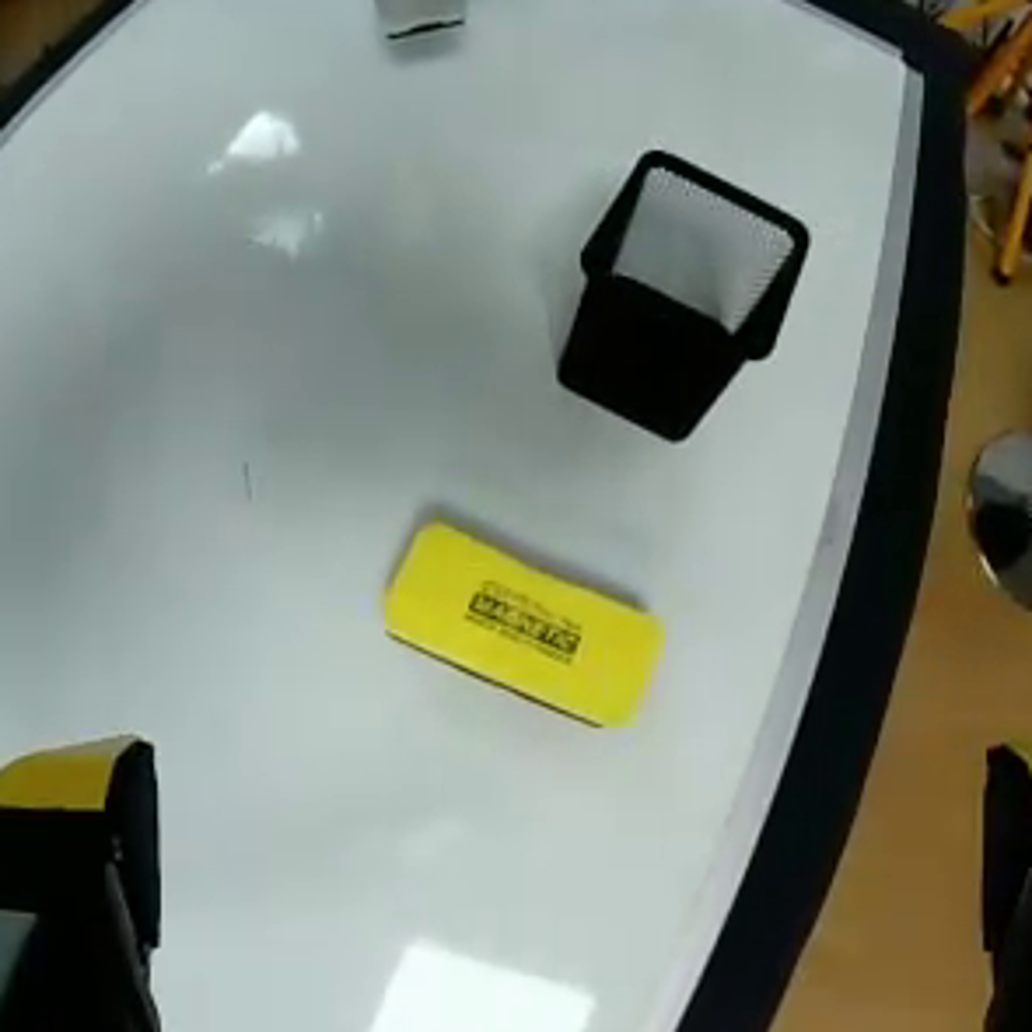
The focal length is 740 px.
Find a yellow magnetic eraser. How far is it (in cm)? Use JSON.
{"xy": [519, 627], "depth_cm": 28.3}
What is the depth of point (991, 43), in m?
1.647
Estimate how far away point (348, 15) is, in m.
0.438
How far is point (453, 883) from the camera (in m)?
0.265
